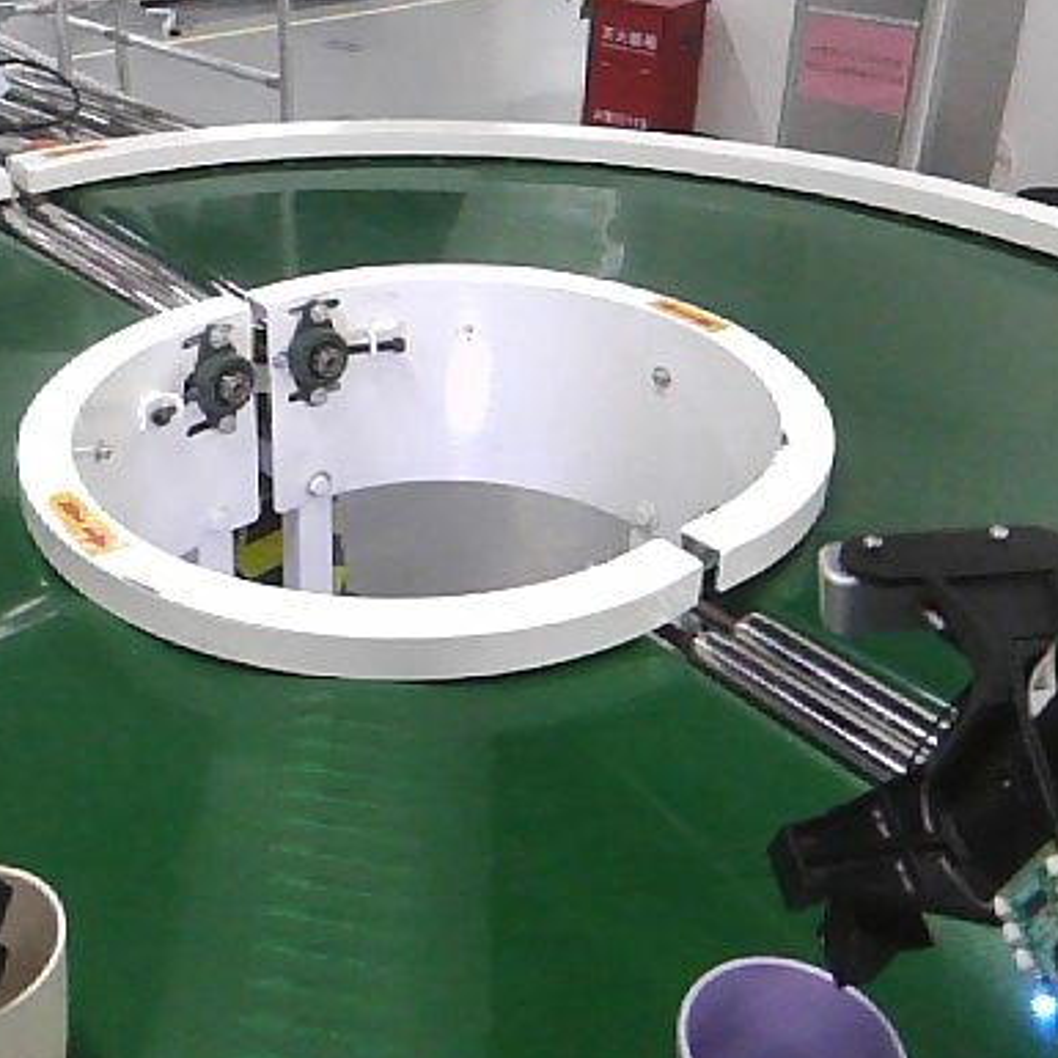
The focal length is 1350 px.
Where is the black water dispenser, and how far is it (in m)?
(891, 53), 3.320 m
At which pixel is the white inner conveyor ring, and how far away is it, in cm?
(383, 471), 140.2 cm
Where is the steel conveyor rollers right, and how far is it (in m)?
(886, 726), 0.807 m
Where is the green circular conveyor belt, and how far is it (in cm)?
(971, 375), 123.8 cm
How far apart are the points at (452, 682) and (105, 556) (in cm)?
24.2
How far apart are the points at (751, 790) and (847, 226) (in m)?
1.05
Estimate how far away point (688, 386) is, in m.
1.22
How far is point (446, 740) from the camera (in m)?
0.78
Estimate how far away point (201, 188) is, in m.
1.77
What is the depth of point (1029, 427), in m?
1.14
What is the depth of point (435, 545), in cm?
243.9
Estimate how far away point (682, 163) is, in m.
1.73
